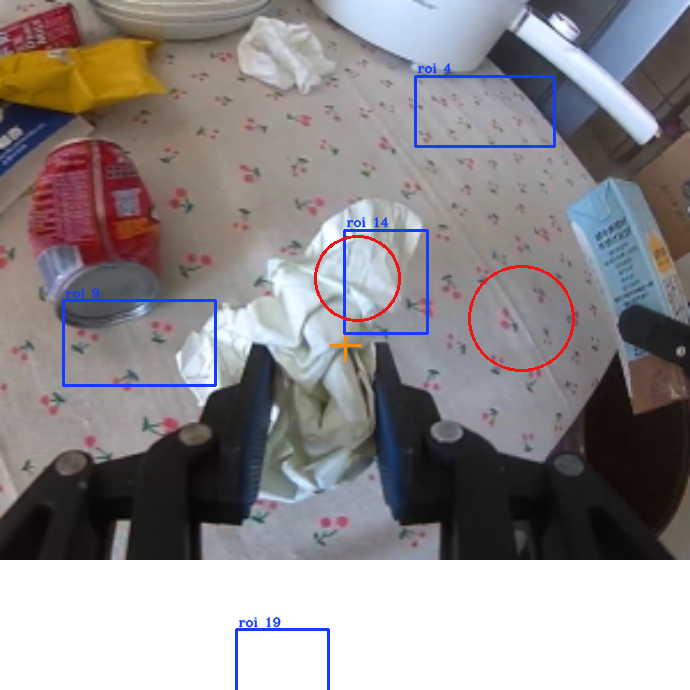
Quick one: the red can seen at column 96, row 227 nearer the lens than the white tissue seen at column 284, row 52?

Yes.

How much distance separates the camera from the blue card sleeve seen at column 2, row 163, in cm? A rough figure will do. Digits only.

16

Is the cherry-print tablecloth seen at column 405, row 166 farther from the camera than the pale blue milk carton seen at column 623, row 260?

Yes.

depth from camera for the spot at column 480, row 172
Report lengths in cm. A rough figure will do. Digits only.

32

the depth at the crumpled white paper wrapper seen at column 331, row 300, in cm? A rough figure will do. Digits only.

11

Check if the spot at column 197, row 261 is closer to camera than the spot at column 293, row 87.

Yes.

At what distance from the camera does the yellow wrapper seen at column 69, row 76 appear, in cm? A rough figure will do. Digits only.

17

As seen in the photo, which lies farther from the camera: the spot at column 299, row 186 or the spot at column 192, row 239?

spot at column 299, row 186

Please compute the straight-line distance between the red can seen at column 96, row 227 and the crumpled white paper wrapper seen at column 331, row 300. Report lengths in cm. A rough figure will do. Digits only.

11

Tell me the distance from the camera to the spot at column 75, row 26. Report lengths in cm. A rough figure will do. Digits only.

19

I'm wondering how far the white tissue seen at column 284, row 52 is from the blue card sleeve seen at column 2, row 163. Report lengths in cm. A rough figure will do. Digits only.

20

